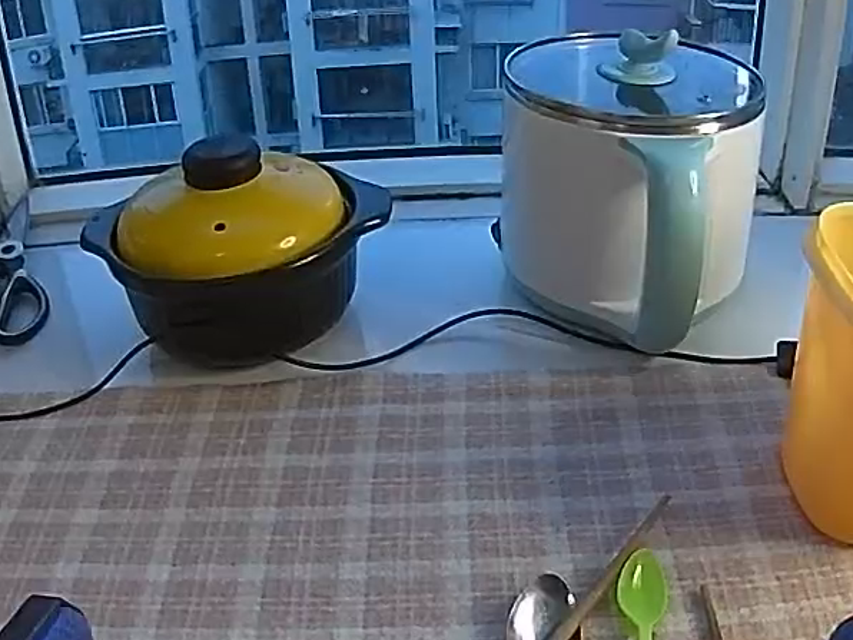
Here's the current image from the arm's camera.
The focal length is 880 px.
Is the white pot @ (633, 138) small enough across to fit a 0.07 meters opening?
No
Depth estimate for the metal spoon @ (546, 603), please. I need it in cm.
Roughly 37.7 centimeters
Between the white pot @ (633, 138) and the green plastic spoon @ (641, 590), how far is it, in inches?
Roughly 9.4 inches
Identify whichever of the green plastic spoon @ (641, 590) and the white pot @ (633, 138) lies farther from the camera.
The white pot
